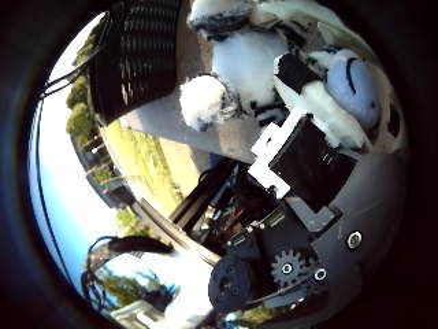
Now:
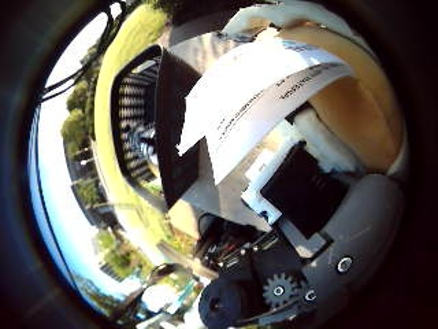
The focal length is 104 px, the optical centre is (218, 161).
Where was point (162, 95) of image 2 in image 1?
moved
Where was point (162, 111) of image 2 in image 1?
moved
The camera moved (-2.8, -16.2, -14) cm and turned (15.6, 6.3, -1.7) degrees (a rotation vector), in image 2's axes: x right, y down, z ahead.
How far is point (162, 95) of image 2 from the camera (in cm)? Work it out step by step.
Same point in image 1: it moved, so can't triangulate
Depth: about 12.0 cm
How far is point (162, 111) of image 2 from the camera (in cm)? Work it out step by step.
Same point in image 1: it moved, so can't triangulate
Depth: about 13.2 cm
